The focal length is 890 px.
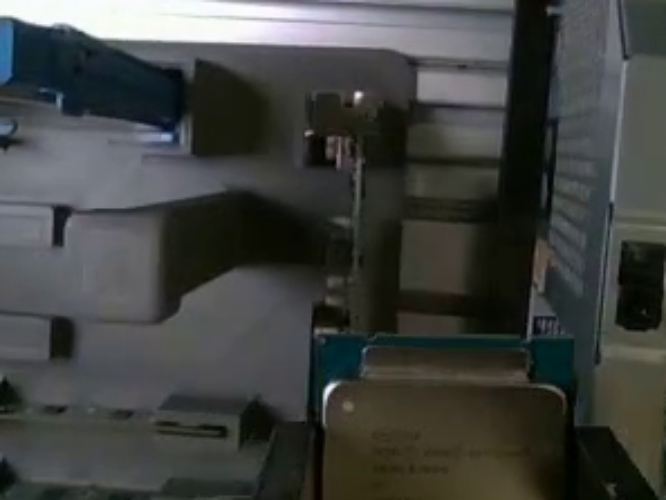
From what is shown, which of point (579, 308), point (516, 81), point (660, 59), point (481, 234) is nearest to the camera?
point (660, 59)

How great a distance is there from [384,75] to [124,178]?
0.116m

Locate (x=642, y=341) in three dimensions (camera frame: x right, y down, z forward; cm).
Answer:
(6.9, 2.0, 19.4)

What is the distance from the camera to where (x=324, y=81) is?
0.358 metres

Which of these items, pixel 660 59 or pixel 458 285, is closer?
pixel 660 59

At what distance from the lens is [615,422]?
0.196 metres

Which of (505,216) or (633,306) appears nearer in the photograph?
(633,306)

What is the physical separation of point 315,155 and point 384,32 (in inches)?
2.84

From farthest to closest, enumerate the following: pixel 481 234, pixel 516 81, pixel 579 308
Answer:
pixel 481 234, pixel 516 81, pixel 579 308

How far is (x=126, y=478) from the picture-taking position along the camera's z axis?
0.382 m

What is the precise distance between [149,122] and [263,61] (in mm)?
68

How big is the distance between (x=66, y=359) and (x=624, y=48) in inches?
10.91

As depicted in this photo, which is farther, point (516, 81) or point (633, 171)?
point (516, 81)

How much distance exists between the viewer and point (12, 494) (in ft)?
1.256

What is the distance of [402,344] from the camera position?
0.500ft

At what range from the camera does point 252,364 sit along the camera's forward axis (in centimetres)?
37.2

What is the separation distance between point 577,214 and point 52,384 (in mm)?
247

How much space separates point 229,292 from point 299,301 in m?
0.029

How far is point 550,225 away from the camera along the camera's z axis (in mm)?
294

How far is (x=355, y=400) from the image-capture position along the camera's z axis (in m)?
0.145

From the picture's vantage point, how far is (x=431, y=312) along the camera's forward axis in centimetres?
37.0

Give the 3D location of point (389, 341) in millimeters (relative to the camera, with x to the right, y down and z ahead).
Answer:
(10, 16, 153)

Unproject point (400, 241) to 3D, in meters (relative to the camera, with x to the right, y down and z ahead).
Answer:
(0.029, -0.004, 0.371)
